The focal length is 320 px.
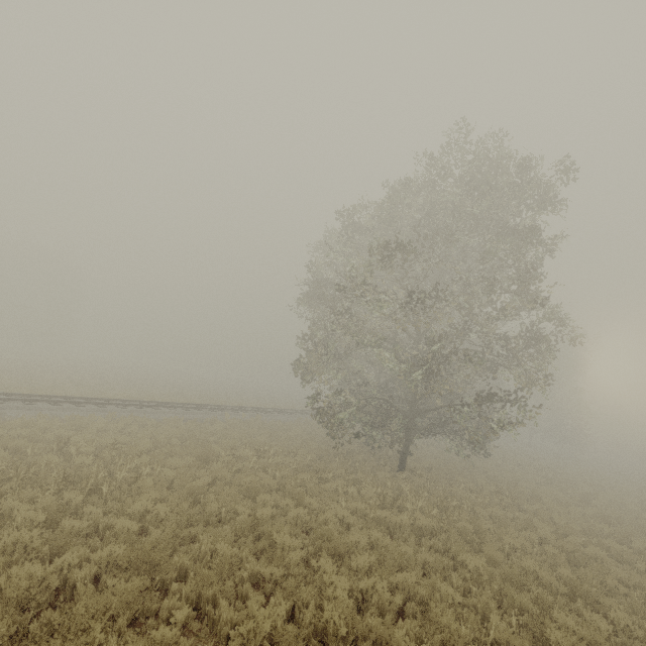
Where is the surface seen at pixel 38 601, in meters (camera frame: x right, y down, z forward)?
(-4.42, 4.33, 5.03)

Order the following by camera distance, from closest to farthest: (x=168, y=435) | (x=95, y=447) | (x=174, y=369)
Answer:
(x=95, y=447) < (x=168, y=435) < (x=174, y=369)

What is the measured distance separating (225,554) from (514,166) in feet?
56.0

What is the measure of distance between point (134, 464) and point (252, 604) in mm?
7321

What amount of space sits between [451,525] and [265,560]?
739cm

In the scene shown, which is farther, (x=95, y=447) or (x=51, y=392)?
(x=51, y=392)

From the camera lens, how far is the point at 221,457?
557 inches

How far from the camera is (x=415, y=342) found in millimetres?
18688

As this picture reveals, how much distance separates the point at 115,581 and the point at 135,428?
38.7 ft

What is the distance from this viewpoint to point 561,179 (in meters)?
13.4

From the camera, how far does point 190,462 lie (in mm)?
12195

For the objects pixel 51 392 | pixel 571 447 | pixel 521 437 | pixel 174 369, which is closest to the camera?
pixel 51 392

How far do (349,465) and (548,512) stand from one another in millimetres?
9084

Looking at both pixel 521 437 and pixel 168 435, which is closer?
pixel 168 435

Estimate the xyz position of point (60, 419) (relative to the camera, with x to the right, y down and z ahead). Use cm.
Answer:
(-1273, 467, 1564)

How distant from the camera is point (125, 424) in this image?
17.0 meters

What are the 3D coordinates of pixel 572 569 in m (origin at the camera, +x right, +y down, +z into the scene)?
(7.55, 7.46, 9.76)

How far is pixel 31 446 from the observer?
1059 centimetres

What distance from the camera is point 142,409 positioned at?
795 inches

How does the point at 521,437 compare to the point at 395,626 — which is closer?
the point at 395,626
